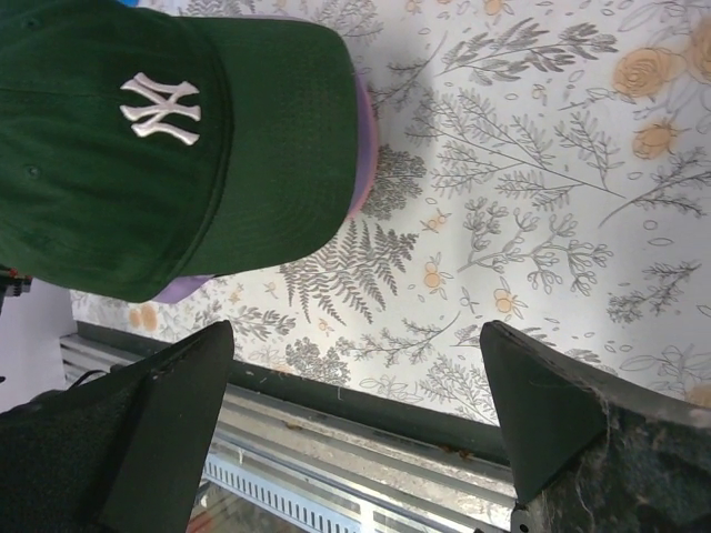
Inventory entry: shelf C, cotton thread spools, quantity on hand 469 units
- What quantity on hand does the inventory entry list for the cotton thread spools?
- The entry lists 469 units on hand.
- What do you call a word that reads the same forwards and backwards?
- A palindrome
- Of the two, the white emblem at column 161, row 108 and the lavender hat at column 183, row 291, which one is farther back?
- the lavender hat
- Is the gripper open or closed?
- Open
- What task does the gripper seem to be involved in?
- Handling or stacking caps
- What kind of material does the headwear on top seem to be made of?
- Woven fabric
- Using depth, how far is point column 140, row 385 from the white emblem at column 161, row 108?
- 16.9 cm
